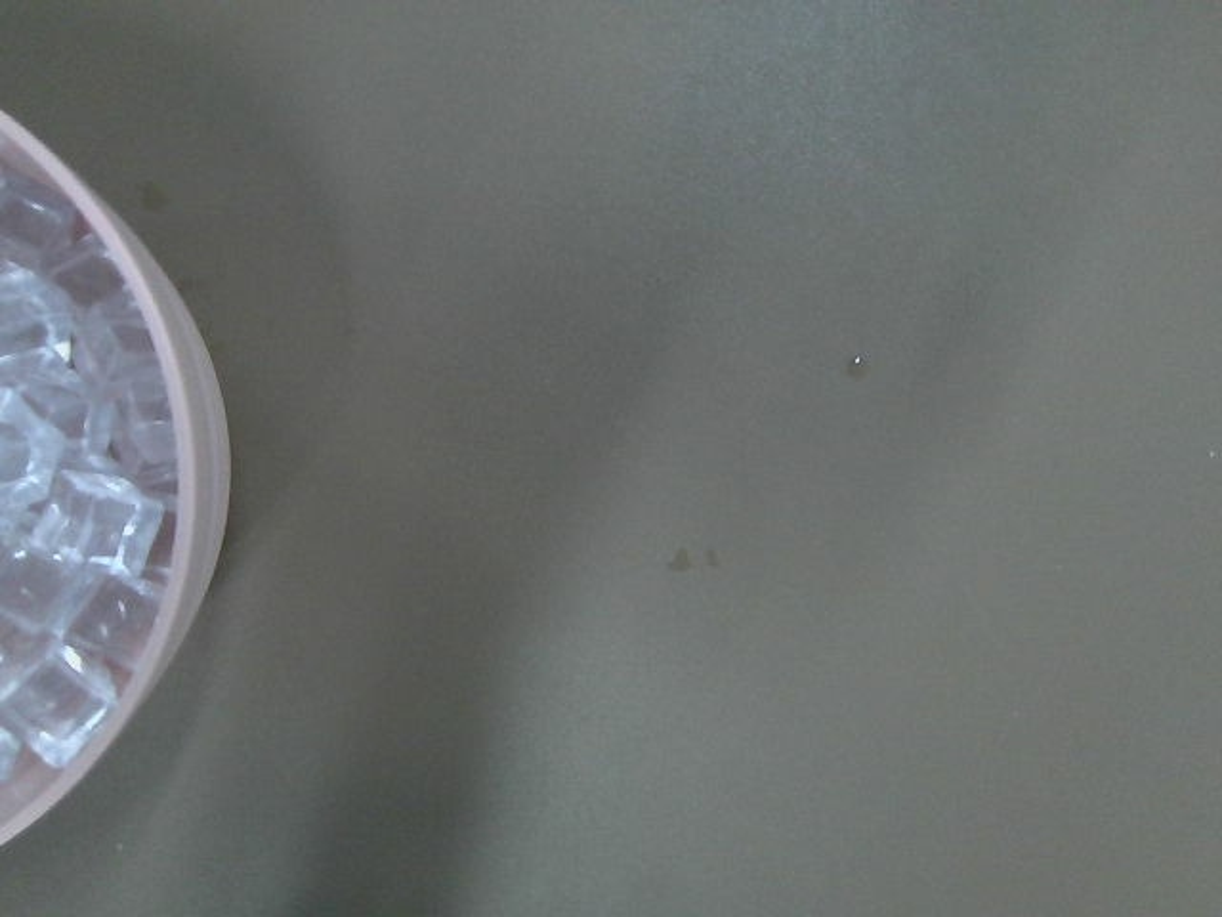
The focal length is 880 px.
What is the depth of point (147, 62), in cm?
28.7
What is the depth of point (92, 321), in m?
0.237
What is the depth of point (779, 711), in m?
0.299
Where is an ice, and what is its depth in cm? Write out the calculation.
Position in the image: (100, 520)
Edge pixels: (84, 560), (116, 476)
Size in the image = sqrt((116 - 84)^2 + (560 - 476)^2) = 90 px
Real size ≈ 2.3 cm
Distance = focal length * real size / size in the image = 880 * 2.3 / 90 = 22.5 cm
